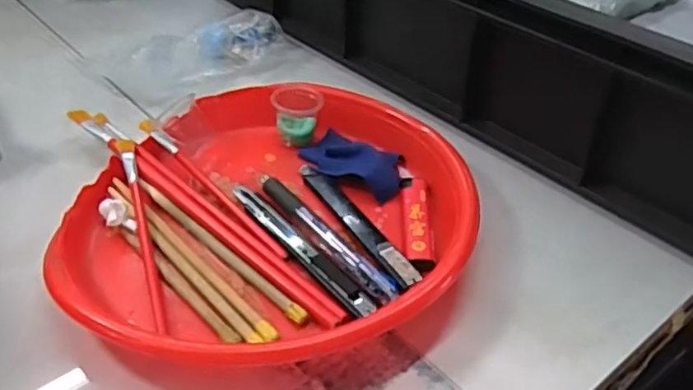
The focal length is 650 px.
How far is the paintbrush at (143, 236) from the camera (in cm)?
39.5
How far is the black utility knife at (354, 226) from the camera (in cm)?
41.0
